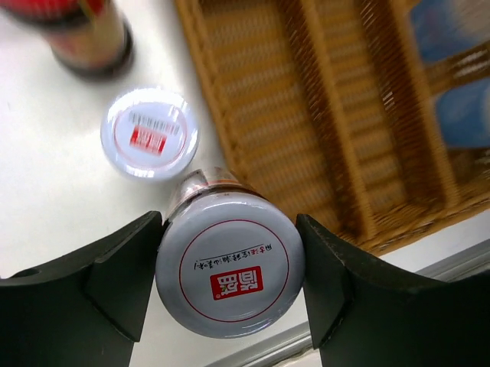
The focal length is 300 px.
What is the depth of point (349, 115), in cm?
31.5
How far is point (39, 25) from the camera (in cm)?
15.9
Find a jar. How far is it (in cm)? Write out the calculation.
Location: (230, 259)
Endpoints: (176, 319), (268, 202)
Span in the image = √((268 - 176)² + (319 - 202)²) = 149 px
Real span ≈ 5.8 cm
Distance from the camera = focal length × real span / span in the image = 300 × 5.8 / 149 = 11.7 cm
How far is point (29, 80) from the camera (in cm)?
25.9
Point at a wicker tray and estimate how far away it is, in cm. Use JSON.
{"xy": [317, 89], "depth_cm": 27.2}
